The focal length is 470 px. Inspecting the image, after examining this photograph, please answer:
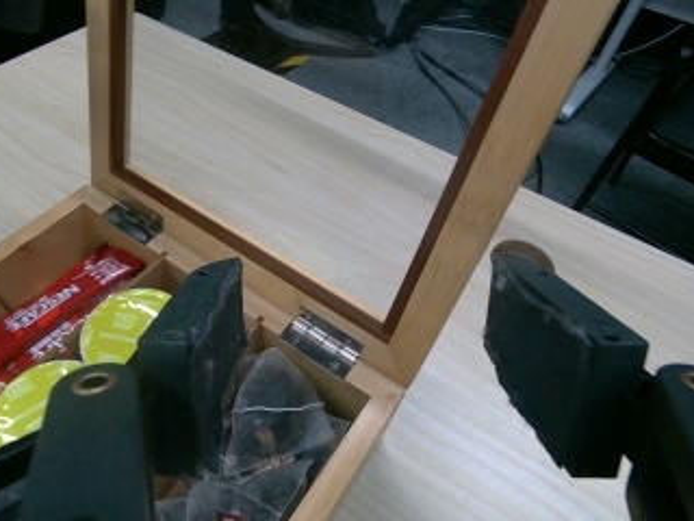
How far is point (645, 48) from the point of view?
5.934 ft

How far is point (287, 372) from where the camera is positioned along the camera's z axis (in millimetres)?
218

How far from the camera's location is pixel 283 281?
0.787 ft

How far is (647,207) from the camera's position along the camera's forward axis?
137.5 centimetres

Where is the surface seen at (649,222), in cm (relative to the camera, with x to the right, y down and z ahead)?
(83.6, -10.5, 133.7)

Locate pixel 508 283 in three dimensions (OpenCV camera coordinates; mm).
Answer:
(32, 4, 94)

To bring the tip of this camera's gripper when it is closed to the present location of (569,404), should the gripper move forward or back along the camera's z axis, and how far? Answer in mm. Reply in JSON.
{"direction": "back", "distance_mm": 38}

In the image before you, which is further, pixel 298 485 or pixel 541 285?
pixel 298 485

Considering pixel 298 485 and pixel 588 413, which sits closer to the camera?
pixel 588 413

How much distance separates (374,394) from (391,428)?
0.256ft

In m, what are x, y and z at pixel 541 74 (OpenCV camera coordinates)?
(0.061, -0.059, 0.151)

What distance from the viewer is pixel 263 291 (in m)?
0.247

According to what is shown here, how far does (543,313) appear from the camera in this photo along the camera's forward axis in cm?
8.2

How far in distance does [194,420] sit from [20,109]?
498mm

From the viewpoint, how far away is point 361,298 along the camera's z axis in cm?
23.3

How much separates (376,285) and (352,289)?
0.049ft

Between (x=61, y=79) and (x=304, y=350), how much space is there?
1.411ft

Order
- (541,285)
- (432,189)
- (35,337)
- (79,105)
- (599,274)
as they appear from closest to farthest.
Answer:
(541,285) < (432,189) < (35,337) < (599,274) < (79,105)

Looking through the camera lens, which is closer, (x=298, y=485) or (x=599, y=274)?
(x=298, y=485)

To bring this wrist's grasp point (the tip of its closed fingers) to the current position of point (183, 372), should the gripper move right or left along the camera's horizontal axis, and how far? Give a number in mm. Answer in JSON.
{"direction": "left", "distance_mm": 27}

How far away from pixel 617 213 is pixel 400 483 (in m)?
1.325

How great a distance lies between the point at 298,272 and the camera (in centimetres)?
24.1

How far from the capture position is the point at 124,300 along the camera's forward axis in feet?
0.777

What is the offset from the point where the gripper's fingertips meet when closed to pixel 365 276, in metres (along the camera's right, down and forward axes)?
(0.005, 0.002, 0.117)

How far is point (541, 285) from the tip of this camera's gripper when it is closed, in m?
0.040

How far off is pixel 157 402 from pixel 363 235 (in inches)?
6.85

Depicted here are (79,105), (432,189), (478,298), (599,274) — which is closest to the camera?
(432,189)
